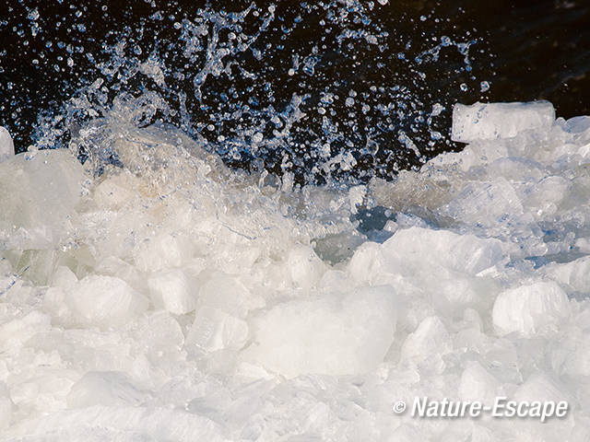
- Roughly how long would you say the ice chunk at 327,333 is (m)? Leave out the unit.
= 0.29
